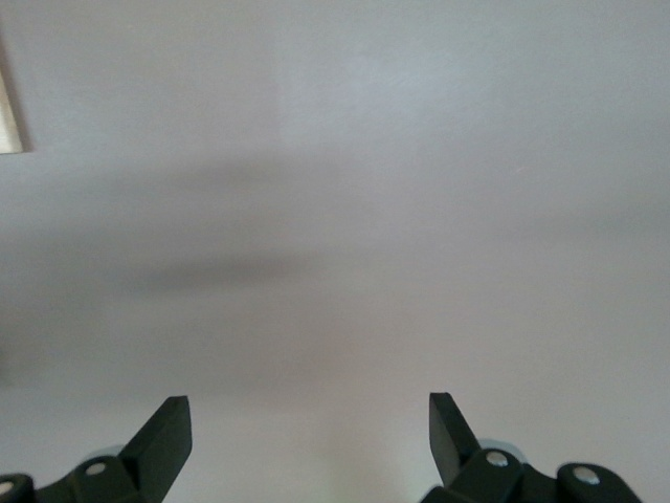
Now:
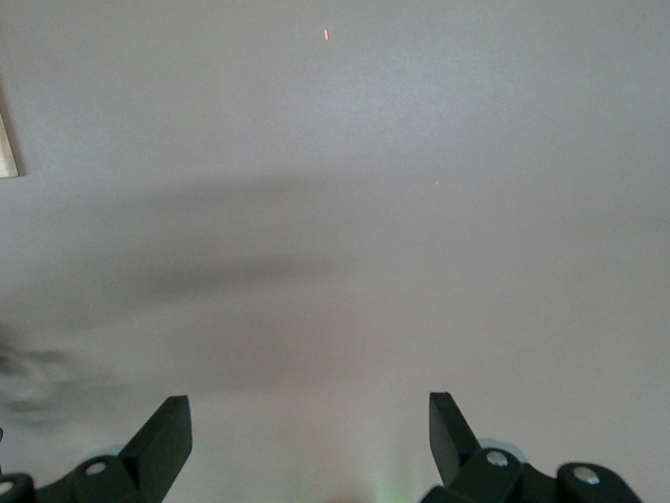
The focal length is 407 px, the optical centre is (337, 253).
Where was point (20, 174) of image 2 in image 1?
[25, 149]
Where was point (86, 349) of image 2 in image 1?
[102, 358]
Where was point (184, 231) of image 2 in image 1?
[225, 222]
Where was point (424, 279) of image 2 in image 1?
[497, 281]
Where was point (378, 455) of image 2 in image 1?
[430, 473]
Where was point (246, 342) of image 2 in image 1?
[291, 350]
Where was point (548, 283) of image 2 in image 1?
[632, 287]
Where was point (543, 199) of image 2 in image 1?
[638, 193]
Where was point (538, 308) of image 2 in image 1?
[619, 315]
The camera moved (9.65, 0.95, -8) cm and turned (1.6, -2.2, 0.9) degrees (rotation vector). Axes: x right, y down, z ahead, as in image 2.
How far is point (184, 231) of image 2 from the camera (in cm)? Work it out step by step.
In image 1: (225, 222)
Lens distortion: small
Corrected for the turn = (225, 222) rotated by (-1.6, 2.2, -0.9) degrees = (241, 235)
Parallax in x = 241 - 184 = 57 px
Pixels from centre = 241 - 337 = -96 px
Depth = (focal length * move right - pixels from centre * move ahead) / parallax = (407 * 9.65 - (-96) * (-8)) / 57 = (3927.55 - 768) / 57 = 3159.55 / 57 = 55.4 cm
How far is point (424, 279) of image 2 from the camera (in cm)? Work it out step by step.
In image 1: (497, 281)
Lens distortion: small
Corrected for the turn = (497, 281) rotated by (-1.6, 2.2, -0.9) degrees = (516, 290)
Parallax in x = 516 - 424 = 92 px
Pixels from centre = 516 - 337 = 179 px
Depth = (focal length * move right - pixels from centre * move ahead) / parallax = (407 * 9.65 - 179 * (-8)) / 92 = (3927.55 - (-1432)) / 92 = 5359.55 / 92 = 58.3 cm
